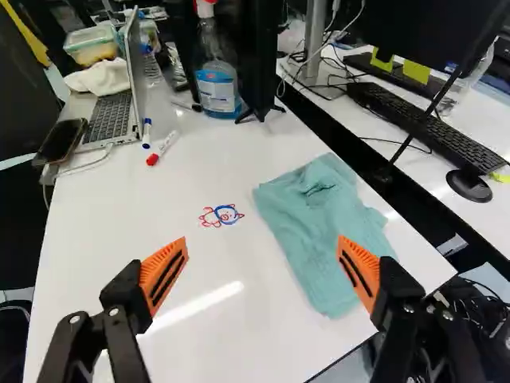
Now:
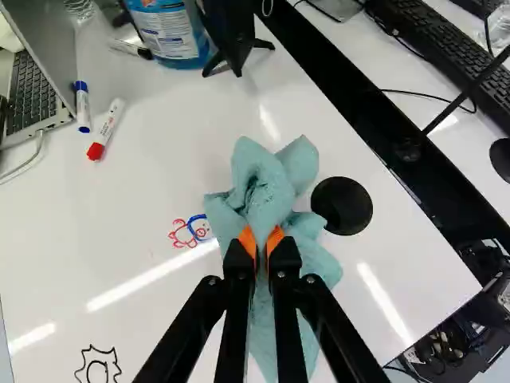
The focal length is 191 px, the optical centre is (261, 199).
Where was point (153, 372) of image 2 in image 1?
on the gripper
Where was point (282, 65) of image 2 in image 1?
[290, 121]
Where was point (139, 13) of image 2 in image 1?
[202, 82]
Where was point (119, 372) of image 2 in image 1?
hidden
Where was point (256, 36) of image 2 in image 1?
[275, 103]
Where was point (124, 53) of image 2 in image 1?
[181, 107]
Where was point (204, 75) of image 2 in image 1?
[236, 122]
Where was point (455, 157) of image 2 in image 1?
[418, 179]
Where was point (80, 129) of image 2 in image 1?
[143, 145]
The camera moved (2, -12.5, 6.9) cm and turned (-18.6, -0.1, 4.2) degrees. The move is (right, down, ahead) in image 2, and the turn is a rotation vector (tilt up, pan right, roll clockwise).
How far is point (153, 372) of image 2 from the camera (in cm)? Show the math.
Same point in image 1: it moves with the camera, so can't triangulate
Estimated depth ≈ 7.7 cm
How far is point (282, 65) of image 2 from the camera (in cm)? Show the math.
Same point in image 1: (290, 121)
Lens distortion: small
Without the rotation = (290, 121) rotated by (18.6, 0.1, -4.2) degrees = (287, 31)
Disparity in y = 31 - 65 = -34 px
Pixels from centre = 31 - 199 = -168 px
Depth = (focal length * move down - pixels from centre * move ahead) / disparity = (191 * (-12.5) - (-168) * 6.9) / (-34) = (-2387.5 - (-1159.2)) / (-34) = -1228.3 / (-34) = 36.1 cm
